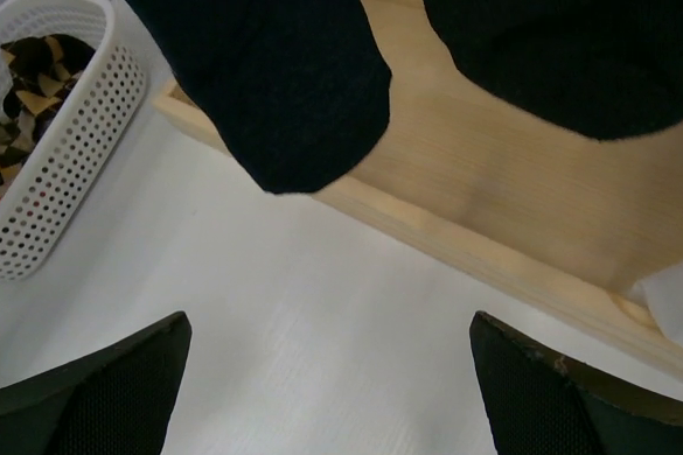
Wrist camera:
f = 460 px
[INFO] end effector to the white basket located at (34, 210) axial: 10 inches
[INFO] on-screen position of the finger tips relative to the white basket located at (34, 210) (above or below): below
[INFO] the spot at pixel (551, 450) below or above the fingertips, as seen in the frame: below
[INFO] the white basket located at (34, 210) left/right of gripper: left
